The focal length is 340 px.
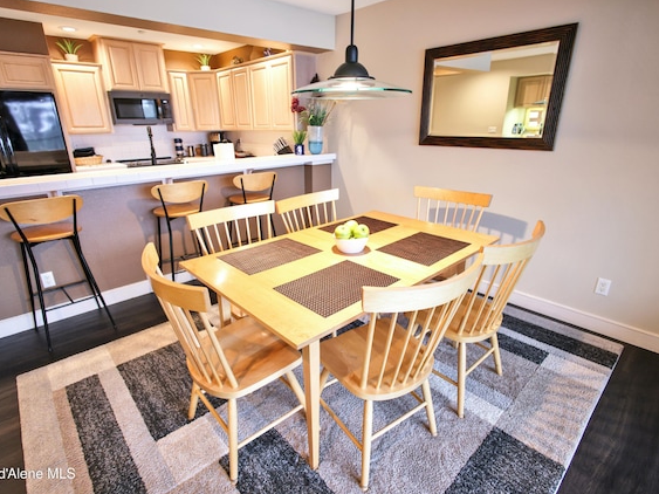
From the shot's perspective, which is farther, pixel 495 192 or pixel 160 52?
pixel 160 52

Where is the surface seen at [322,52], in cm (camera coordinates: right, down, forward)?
(-8, -207, 362)

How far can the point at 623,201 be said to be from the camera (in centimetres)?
213

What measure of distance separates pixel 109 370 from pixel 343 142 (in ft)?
9.60

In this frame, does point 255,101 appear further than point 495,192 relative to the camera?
Yes

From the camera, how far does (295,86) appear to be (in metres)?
3.66

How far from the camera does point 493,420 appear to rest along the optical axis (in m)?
1.70

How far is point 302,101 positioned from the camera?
374 centimetres

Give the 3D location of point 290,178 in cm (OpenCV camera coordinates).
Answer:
(-42, -75, 372)

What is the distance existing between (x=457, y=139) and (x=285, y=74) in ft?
6.86

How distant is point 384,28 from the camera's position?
3056mm

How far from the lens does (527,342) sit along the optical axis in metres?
2.30

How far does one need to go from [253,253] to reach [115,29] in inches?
149

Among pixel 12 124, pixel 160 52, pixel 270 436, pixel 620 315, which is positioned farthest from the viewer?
pixel 160 52

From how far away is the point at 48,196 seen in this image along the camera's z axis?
2.32 meters

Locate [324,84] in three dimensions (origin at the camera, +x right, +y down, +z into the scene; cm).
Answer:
(-2, -73, 154)

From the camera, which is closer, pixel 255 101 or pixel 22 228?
pixel 22 228

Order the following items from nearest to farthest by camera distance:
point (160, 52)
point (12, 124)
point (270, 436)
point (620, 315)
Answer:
1. point (270, 436)
2. point (620, 315)
3. point (12, 124)
4. point (160, 52)

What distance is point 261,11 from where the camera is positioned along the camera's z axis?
9.67ft

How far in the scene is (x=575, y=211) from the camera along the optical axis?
2331 millimetres

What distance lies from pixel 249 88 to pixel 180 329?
3.96m

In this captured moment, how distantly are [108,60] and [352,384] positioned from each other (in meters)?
4.95

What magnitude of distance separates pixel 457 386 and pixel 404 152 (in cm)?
215
